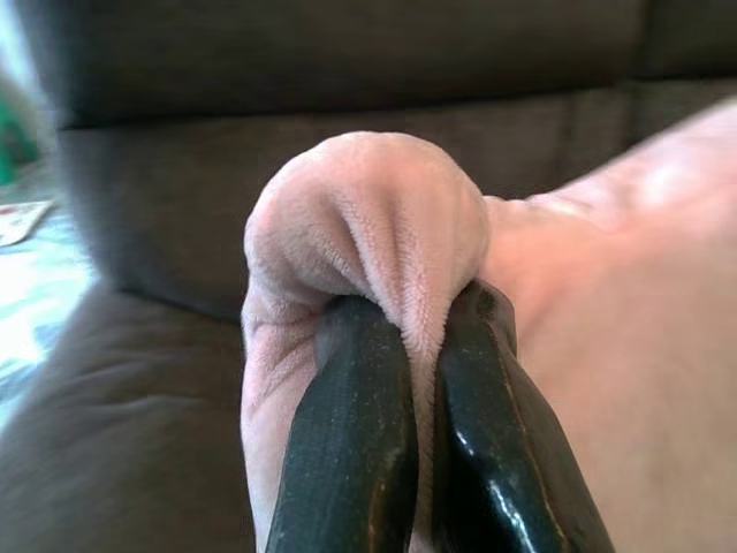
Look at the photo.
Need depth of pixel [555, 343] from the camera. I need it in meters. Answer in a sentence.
Pixel [555, 343] is at a depth of 0.101 meters.
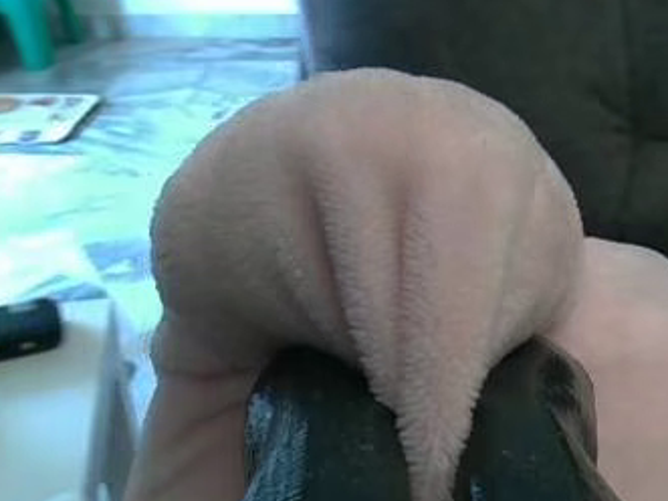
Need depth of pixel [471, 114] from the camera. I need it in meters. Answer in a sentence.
Pixel [471, 114] is at a depth of 0.088 meters.
